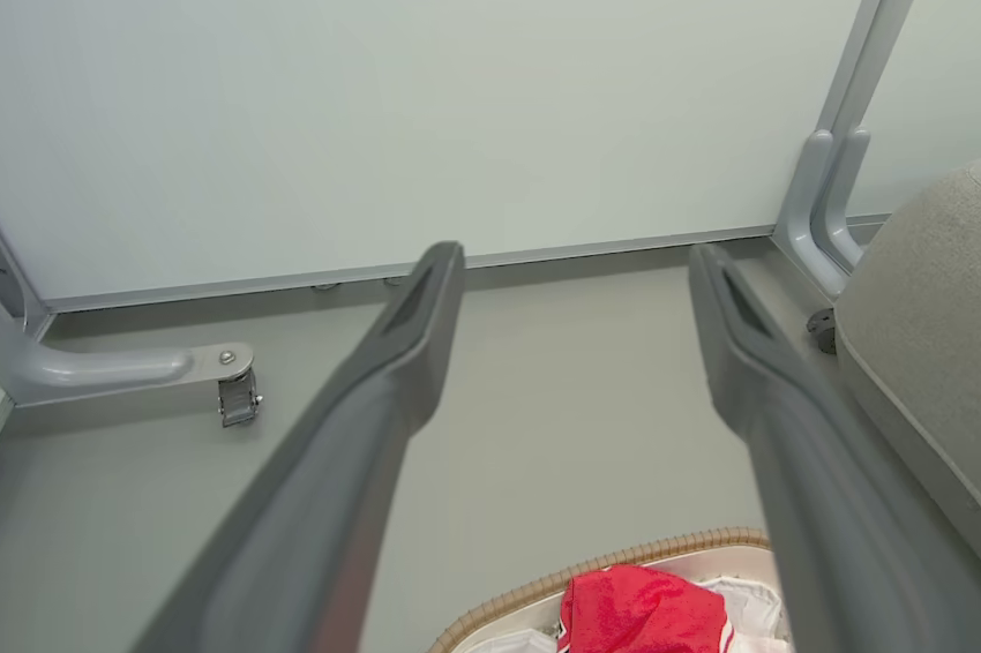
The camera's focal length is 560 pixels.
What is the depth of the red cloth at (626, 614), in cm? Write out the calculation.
Physical size ≈ 11.6 cm
Edges: (561, 614), (726, 614)
Apparent size = 726 − 561 = 165 px
Depth = focal length × physical size / apparent size = 560 × 11.6 / 165 = 39.4 cm
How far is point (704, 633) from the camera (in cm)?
37.1
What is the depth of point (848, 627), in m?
0.06
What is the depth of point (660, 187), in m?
0.79
